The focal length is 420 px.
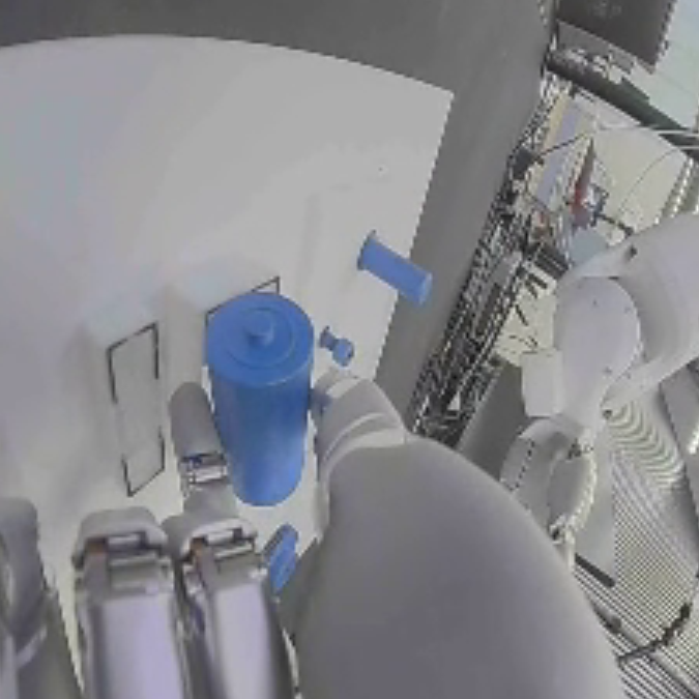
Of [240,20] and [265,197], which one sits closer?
[240,20]

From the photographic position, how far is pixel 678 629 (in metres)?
0.597

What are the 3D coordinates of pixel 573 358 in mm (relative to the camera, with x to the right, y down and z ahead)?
(189, 0, 330)

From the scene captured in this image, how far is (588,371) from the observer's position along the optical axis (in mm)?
324

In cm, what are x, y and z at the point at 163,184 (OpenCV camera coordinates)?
(-5.6, -4.2, 12.0)

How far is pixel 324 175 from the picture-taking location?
0.194 metres

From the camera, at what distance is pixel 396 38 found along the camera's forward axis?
206mm

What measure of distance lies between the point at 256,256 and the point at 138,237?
0.060 m

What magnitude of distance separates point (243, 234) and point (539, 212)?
0.904 meters

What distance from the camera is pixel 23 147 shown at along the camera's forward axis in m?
0.079

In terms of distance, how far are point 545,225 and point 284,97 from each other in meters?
0.989

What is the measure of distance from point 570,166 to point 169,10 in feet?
3.367

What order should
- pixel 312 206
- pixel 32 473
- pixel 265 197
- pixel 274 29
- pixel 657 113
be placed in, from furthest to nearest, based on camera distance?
pixel 657 113
pixel 312 206
pixel 265 197
pixel 274 29
pixel 32 473

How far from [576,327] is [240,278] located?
28.4cm

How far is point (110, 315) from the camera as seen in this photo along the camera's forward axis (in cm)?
11.8

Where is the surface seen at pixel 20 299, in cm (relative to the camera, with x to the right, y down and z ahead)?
(-8.4, -1.4, 8.9)

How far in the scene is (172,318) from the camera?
142 millimetres

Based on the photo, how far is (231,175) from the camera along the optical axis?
144mm

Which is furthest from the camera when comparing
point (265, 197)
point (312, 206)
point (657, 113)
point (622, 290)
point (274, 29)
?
point (657, 113)

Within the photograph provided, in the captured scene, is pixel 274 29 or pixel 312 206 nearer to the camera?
pixel 274 29

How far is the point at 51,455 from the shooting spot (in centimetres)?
11.1

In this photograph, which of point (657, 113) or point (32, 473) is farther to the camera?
point (657, 113)

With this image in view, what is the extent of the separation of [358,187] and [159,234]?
0.126m
